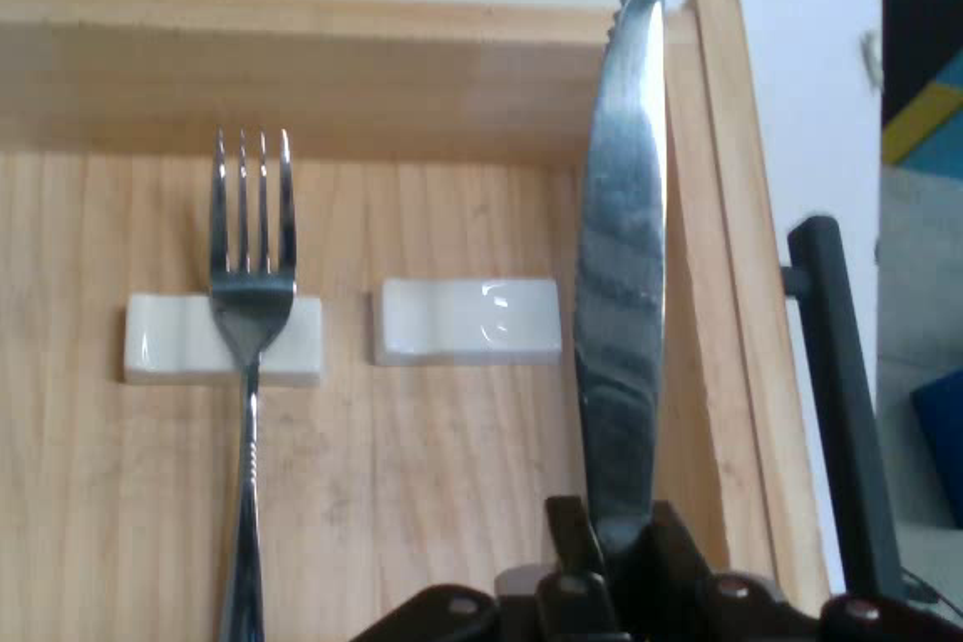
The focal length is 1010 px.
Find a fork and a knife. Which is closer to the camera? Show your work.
Fork: pixel (250, 428), depth ≈ 39.4 cm
Knife: pixel (623, 309), depth ≈ 16.3 cm
Depths: 16.3 < 39.4
Closer: knife
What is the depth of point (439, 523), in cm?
41.0
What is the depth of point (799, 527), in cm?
33.5
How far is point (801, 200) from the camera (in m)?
0.485
